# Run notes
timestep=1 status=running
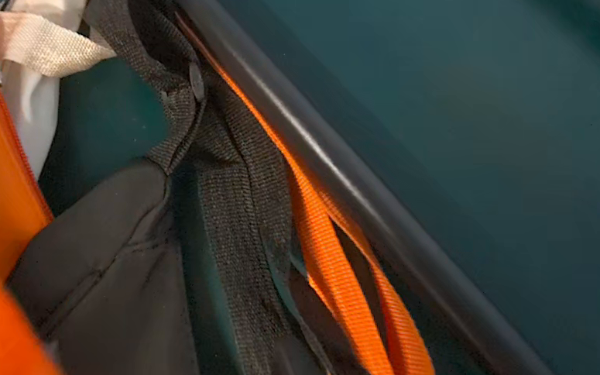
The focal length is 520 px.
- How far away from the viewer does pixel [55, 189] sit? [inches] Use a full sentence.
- Pixel [55, 189] is at a depth of 9.3 in.
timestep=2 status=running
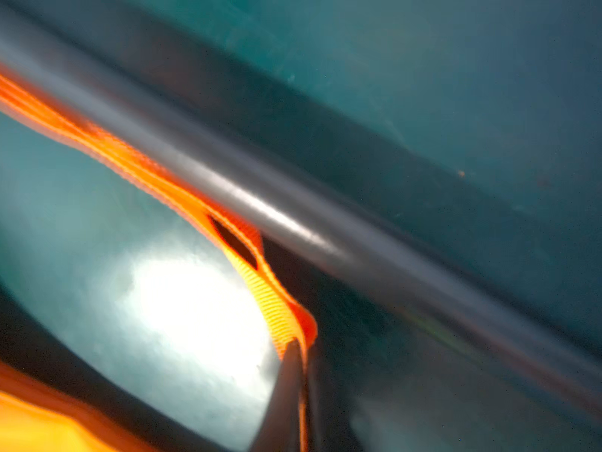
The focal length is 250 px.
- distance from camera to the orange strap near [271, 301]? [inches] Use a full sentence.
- Seen from the camera, the orange strap near [271, 301] lies at a depth of 3.6 in.
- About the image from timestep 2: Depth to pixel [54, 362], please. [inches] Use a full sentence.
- The depth of pixel [54, 362] is 4.5 in.
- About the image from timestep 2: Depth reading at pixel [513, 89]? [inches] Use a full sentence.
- The camera sees pixel [513, 89] at a depth of 3.4 in.
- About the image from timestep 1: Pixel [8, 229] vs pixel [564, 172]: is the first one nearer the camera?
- yes
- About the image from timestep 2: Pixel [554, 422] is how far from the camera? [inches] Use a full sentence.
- Pixel [554, 422] sits 3.6 in from the camera.
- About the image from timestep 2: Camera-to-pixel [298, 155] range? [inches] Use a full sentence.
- Pixel [298, 155] sits 3.7 in from the camera.
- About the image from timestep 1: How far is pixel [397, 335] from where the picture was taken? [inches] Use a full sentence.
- Pixel [397, 335] has a depth from the camera of 8.5 in.
